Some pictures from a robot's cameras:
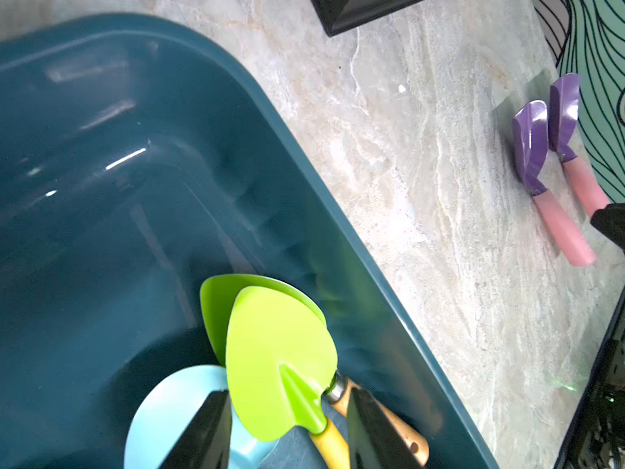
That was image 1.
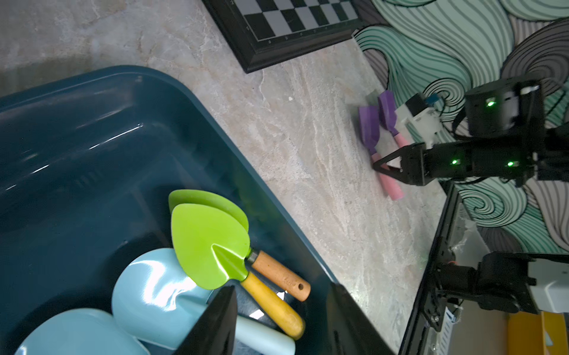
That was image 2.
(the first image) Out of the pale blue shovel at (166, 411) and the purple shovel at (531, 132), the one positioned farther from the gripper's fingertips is the purple shovel.
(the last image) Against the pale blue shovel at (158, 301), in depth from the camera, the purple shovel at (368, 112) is farther.
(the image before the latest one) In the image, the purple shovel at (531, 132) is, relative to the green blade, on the right.
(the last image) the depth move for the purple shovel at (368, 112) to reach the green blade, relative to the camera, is closer
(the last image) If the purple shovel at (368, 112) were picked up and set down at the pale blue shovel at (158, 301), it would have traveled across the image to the left.
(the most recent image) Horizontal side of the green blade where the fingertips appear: right
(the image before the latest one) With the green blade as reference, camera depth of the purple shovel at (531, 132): farther.
